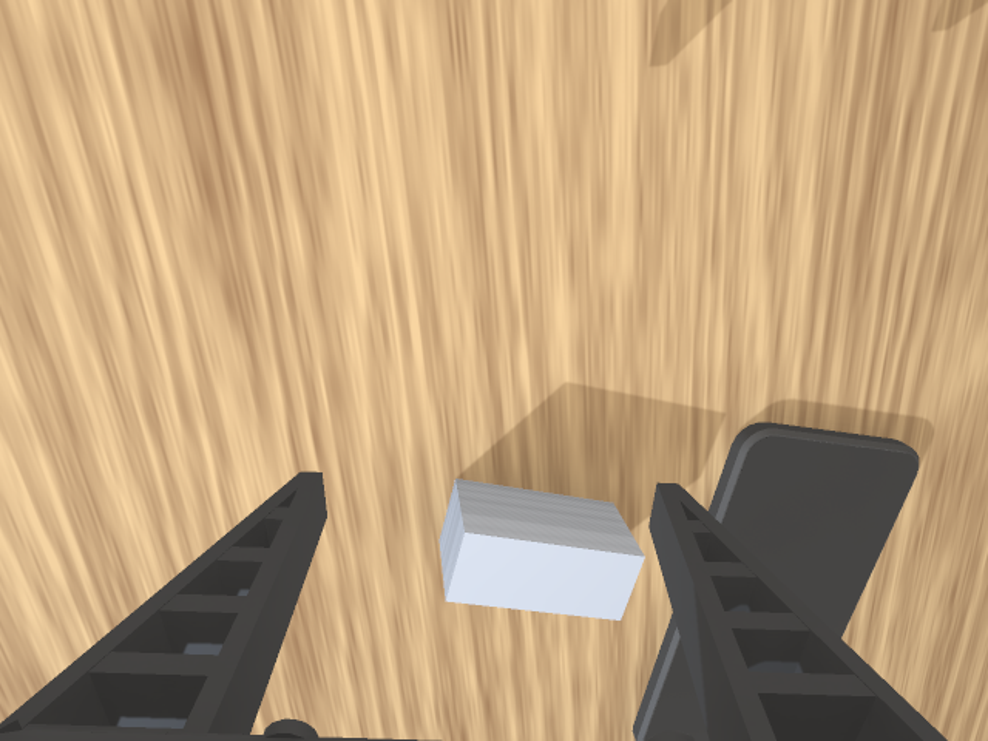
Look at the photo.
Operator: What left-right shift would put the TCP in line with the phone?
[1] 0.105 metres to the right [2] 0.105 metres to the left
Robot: 1
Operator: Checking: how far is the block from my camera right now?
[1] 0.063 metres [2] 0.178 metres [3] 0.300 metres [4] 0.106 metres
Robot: 2
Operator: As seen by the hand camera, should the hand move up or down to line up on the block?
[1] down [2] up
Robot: 1
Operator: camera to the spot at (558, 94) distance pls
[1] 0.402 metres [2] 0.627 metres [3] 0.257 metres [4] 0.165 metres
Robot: 4
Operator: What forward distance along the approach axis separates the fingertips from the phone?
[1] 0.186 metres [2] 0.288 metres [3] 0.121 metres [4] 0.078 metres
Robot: 4
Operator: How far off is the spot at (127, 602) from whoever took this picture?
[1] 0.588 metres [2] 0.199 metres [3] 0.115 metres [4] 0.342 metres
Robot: 2
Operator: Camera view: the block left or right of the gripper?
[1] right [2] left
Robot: 1
